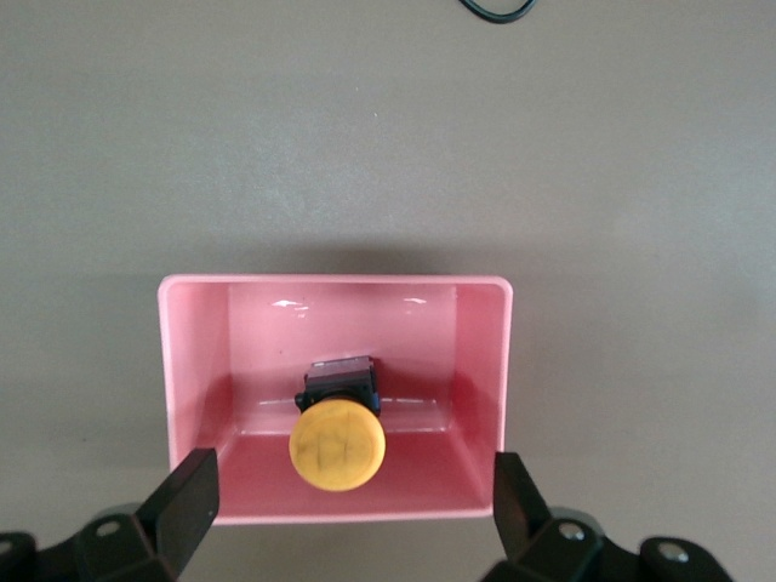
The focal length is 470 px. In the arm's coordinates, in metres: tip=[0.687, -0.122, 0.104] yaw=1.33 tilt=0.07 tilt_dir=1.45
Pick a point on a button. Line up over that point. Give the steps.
Button: at (337, 444)
Going straight down, the gripper lands at: (359, 433)
Offset right in the image ≈ -0.009 m
Offset up in the image ≈ -0.004 m
Image right, in the arm's axes = (cos(yaw), sin(yaw)) = (cos(1.33), sin(1.33)) = (0.238, 0.971)
Image up, in the arm's axes = (-sin(yaw), cos(yaw)) = (-0.971, 0.238)
Move = offset right × image right + offset up × image up = -0.009 × (0.238, 0.971) + (-0.004) × (-0.971, 0.238) = (0.002, -0.010) m
Goal = tip + move = (0.687, -0.122) + (0.002, -0.010) = (0.689, -0.132) m
Distance to move = √(0.002² + (-0.010)²) = 0.010 m
Lined up before the move (within 0.02 m)? 0.010 < 0.02, so yes
